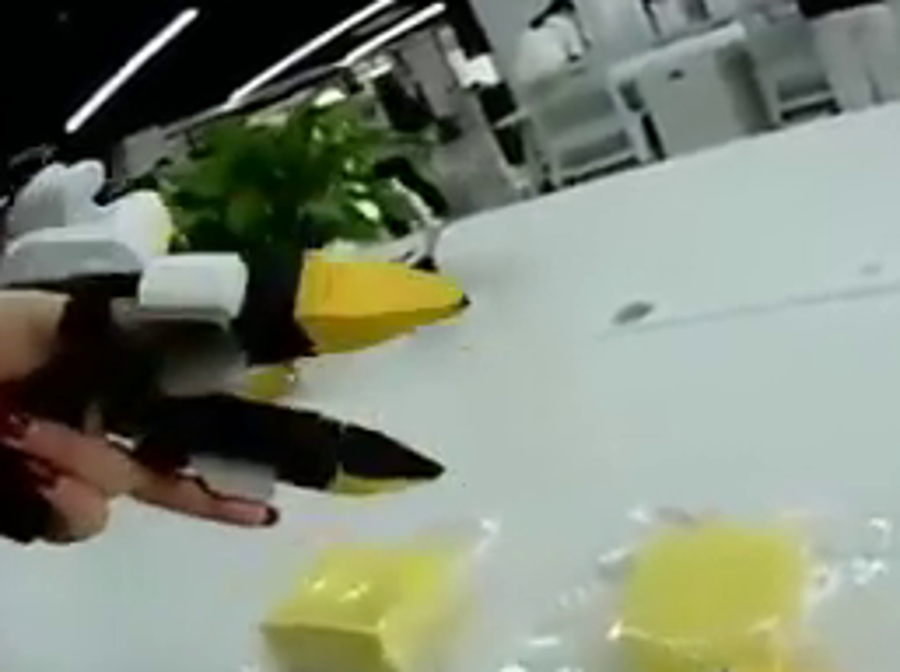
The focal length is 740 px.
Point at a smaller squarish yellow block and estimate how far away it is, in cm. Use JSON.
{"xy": [362, 628], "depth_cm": 32.4}
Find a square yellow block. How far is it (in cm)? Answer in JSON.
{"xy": [712, 593], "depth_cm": 23.8}
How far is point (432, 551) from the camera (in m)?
0.364
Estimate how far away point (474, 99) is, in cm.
516.9
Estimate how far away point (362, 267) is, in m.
0.219
